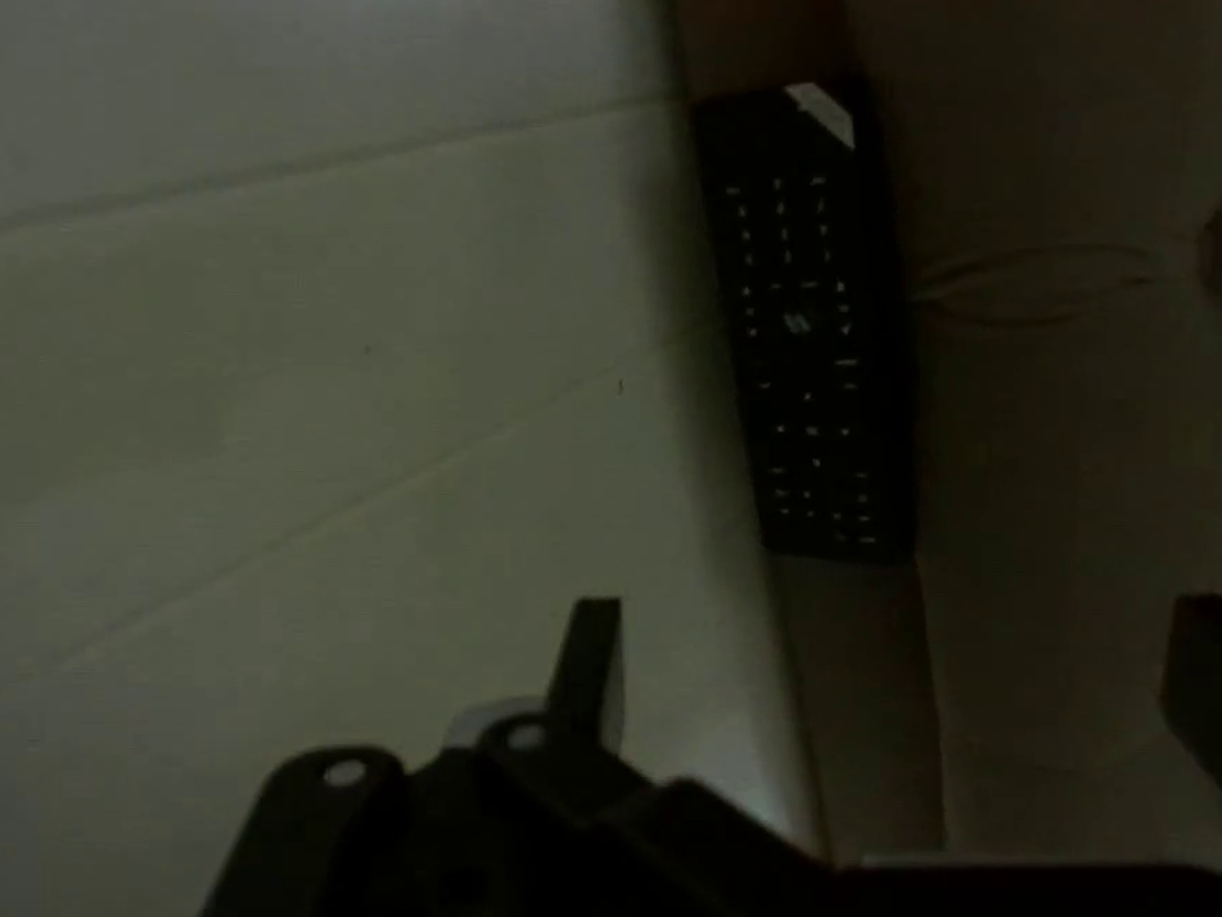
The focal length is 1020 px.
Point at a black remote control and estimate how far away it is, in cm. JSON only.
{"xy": [793, 171], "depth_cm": 30.7}
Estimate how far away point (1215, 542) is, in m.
0.340
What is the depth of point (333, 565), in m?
0.262
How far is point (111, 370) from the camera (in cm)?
21.3
